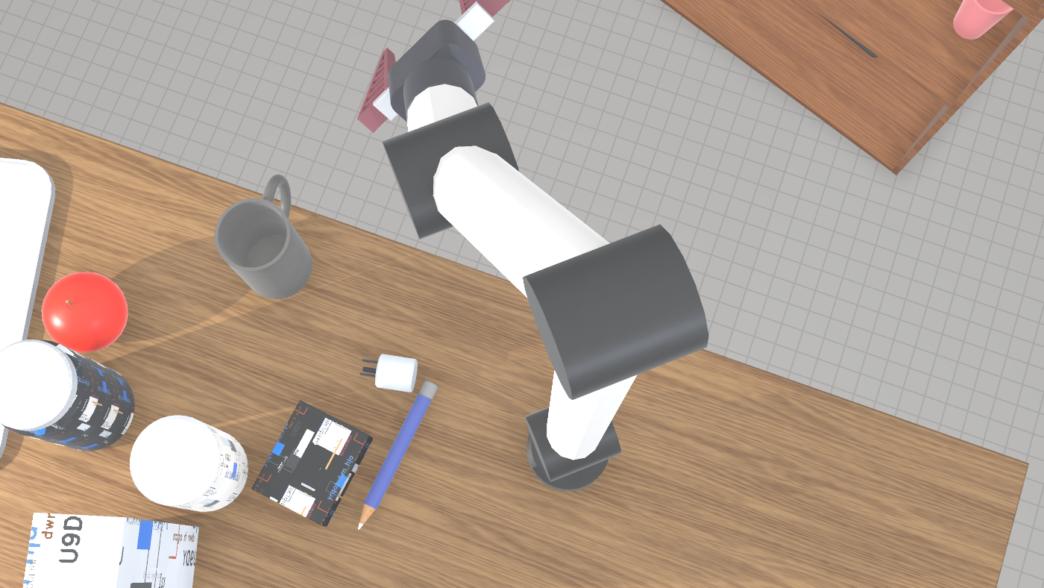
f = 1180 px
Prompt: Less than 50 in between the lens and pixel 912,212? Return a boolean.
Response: False

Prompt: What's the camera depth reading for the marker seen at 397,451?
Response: About 41.8 in

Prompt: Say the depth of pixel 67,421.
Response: About 37.4 in

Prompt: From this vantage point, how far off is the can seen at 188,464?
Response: About 37.9 in

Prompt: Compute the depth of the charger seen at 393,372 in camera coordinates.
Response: About 41.7 in

